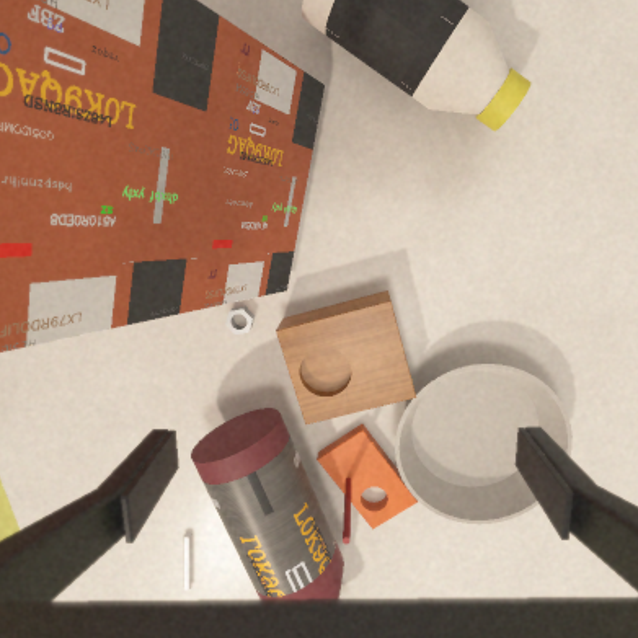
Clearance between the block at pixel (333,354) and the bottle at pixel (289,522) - 0.014 metres
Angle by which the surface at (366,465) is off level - 0°
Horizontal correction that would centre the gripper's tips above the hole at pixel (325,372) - 0.040 metres
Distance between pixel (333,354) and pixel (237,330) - 0.066 metres
